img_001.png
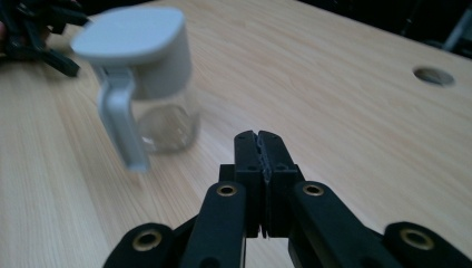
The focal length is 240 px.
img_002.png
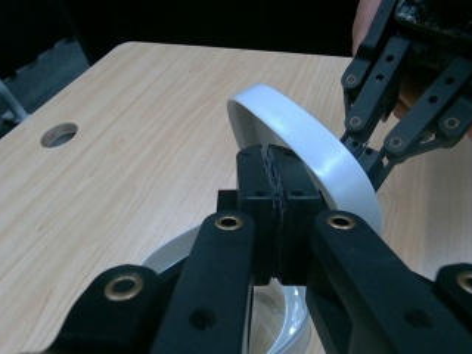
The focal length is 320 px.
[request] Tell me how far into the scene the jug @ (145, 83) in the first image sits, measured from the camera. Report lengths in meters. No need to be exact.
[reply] 0.17 metres
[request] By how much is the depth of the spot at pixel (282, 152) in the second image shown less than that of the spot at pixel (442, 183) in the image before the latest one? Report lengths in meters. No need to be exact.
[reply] 0.10 metres
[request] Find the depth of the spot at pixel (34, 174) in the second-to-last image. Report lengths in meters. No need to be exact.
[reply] 0.23 metres
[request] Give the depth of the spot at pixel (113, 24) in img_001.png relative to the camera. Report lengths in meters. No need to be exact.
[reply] 0.18 metres
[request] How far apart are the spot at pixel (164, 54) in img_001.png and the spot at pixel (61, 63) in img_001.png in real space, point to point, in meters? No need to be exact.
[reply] 0.25 metres
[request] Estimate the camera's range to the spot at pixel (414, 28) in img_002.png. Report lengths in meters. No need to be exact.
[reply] 0.16 metres
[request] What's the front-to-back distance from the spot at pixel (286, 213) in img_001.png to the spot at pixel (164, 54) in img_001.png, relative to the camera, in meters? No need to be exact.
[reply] 0.09 metres
